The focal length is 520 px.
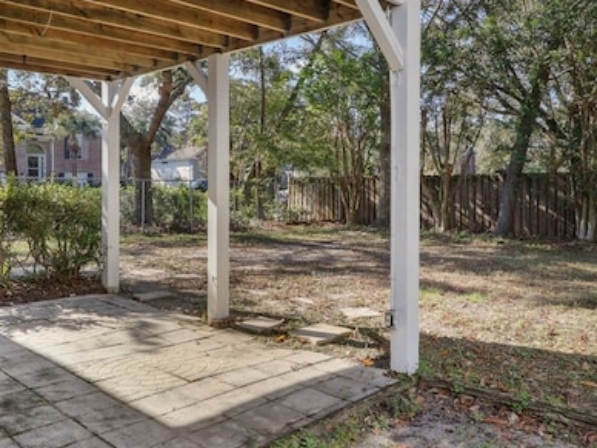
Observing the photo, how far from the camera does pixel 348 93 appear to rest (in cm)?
1213

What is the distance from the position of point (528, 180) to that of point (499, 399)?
347 inches

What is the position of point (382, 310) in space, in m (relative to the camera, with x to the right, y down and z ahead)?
(0.83, 0.84, 5.14)

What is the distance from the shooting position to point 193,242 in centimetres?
1105

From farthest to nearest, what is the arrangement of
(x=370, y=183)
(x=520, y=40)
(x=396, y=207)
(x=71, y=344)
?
1. (x=370, y=183)
2. (x=520, y=40)
3. (x=71, y=344)
4. (x=396, y=207)

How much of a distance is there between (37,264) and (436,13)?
32.5ft

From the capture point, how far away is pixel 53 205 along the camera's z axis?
19.9 feet

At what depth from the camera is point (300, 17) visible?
12.3 ft

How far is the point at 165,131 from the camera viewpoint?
96.8 ft

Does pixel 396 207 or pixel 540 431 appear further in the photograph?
pixel 396 207

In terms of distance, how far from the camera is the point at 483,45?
9180mm

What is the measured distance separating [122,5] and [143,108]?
22.8 meters

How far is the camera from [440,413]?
2.89 meters

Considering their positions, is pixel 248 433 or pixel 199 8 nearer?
pixel 248 433

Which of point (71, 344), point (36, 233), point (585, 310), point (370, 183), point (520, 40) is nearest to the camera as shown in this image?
point (71, 344)

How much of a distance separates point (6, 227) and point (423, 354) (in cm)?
453

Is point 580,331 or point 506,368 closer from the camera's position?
point 506,368

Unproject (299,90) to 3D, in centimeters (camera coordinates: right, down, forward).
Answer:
(3, -345, 1335)

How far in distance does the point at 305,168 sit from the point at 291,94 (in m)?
2.16

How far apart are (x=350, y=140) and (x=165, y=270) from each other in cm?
802

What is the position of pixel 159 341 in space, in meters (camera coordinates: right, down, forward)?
(-1.07, 0.89, 4.19)

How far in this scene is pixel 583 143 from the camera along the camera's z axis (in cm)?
920

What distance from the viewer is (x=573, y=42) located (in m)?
8.18
